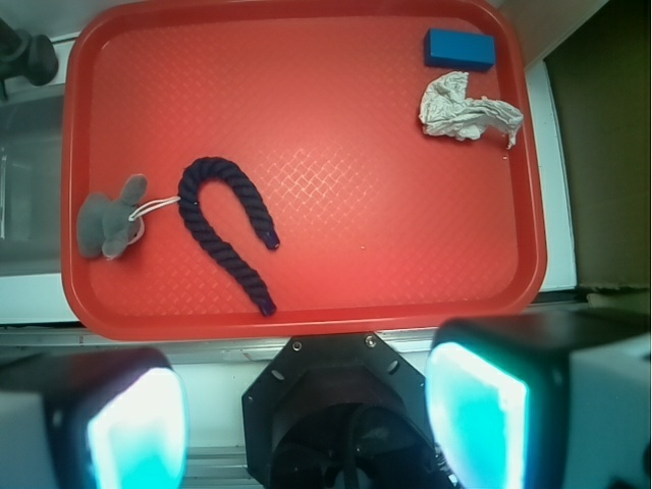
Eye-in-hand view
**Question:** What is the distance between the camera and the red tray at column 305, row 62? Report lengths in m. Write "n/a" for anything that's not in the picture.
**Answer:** 0.302 m

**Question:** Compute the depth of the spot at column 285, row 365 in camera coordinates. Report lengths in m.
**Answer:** 0.270 m

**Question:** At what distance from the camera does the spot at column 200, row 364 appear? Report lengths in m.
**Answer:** 0.287 m

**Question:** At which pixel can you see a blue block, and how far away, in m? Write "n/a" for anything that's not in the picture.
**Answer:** column 460, row 48, 0.294 m

